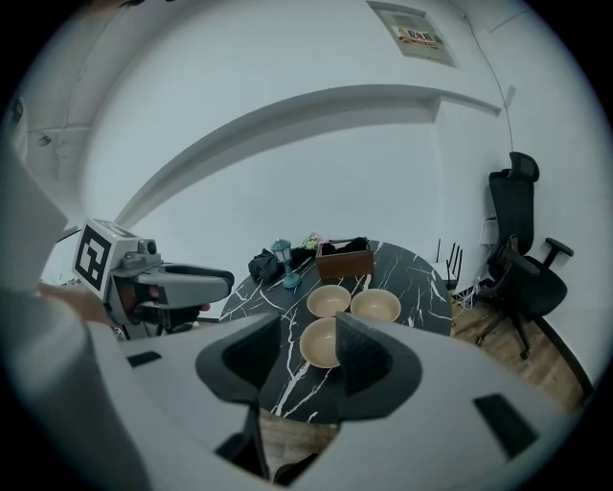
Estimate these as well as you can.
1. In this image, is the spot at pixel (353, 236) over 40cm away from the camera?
Yes
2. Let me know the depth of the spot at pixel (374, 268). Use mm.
Approximately 509mm
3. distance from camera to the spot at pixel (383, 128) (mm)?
Approximately 596mm
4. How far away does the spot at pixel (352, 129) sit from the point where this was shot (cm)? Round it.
Approximately 62cm
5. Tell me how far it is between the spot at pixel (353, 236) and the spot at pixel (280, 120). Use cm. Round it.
Approximately 78cm
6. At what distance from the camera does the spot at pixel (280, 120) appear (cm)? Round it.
Approximately 64cm
